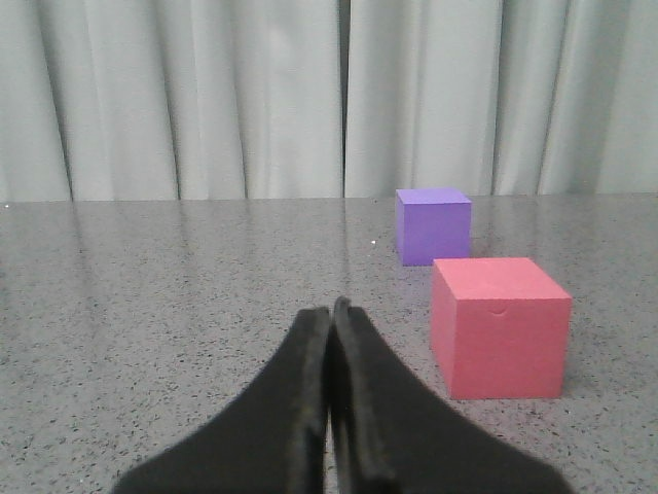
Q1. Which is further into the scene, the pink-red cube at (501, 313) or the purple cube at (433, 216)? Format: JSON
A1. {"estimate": "purple cube"}

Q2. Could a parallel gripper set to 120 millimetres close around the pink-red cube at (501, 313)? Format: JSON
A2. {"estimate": true}

